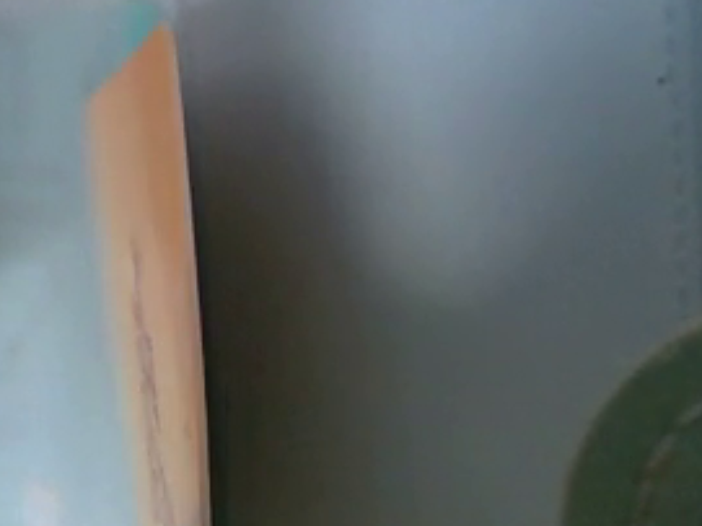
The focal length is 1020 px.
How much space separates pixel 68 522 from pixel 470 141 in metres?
0.087

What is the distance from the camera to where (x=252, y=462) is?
121 mm

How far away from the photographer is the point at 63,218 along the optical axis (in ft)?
0.449

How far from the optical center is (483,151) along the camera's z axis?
94 mm

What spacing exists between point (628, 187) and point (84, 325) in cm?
7.8

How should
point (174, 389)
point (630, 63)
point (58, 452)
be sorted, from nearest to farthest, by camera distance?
point (630, 63) → point (174, 389) → point (58, 452)

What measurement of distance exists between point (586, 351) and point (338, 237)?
0.093ft

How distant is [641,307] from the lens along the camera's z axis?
0.288 ft

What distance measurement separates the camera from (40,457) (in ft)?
0.485

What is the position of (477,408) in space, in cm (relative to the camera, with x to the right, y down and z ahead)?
(1.1, 1.3, 9.8)

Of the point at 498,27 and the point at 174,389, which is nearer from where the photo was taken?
the point at 498,27

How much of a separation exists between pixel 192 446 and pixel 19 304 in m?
0.053

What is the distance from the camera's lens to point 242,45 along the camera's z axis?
11.1cm

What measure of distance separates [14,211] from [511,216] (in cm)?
8.2

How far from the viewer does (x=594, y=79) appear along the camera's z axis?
8.6cm

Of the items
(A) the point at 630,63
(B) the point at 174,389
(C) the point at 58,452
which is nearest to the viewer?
(A) the point at 630,63

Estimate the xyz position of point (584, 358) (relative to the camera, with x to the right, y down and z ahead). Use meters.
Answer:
(0.020, 0.008, 0.091)

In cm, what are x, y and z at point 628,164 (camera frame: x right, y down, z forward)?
(2.2, -0.8, 8.7)

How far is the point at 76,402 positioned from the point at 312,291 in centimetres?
4.8

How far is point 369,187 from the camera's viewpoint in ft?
0.337

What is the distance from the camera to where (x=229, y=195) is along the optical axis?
117 mm

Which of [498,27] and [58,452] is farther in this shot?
[58,452]
